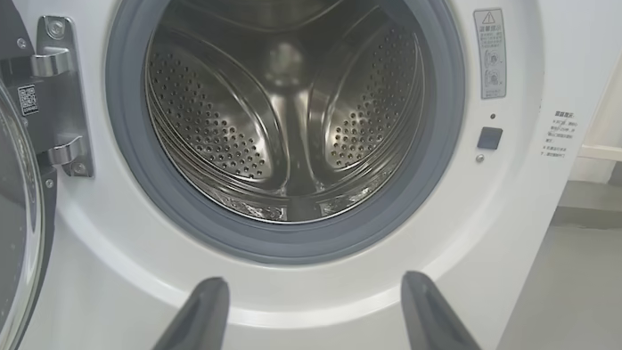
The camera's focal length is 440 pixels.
[INFO] the surface at (44, 12) or the surface at (164, 286) in front: The surface at (44, 12).
[INFO] the surface at (89, 171)-to-surface at (610, 261) depth gap: 31.0 inches.
[INFO] the white washing machine at pixel (558, 31) → the surface at (552, 80) length: 1.7 inches.
[INFO] range to the surface at (468, 2): 15.9 inches.
[INFO] Euclidean the surface at (164, 286)–the surface at (89, 171): 5.7 inches.
